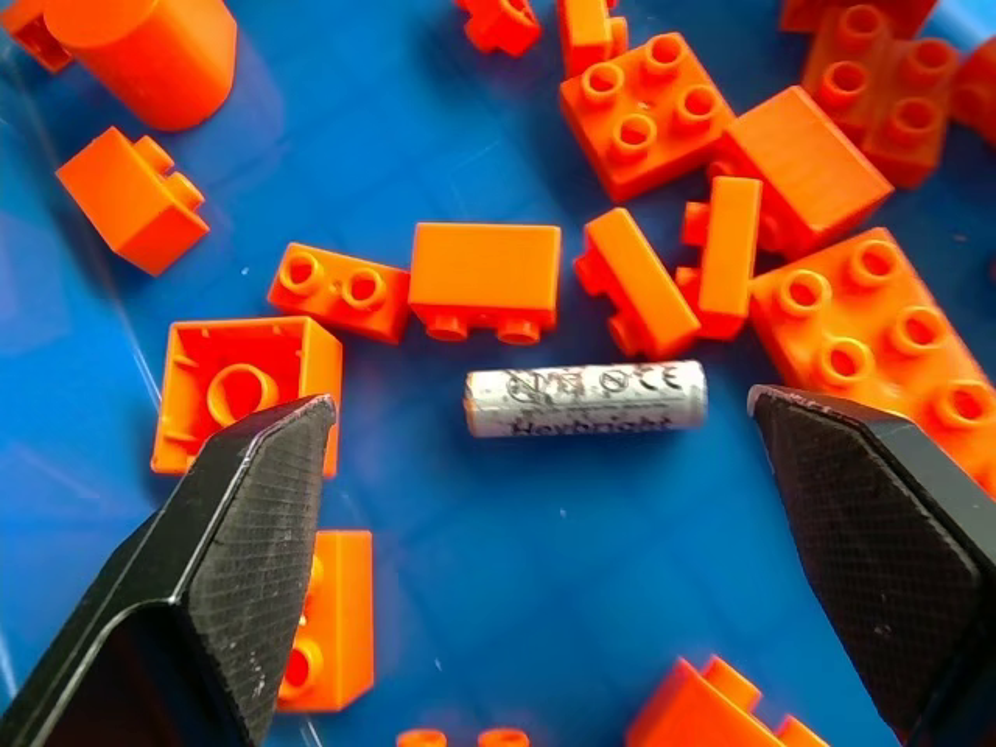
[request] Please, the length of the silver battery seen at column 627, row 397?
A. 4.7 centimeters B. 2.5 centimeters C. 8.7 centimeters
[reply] A. 4.7 centimeters
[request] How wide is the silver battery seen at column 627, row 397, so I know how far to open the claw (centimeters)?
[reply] 1.3 centimeters
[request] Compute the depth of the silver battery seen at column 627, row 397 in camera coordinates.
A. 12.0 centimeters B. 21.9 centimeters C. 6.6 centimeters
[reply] A. 12.0 centimeters
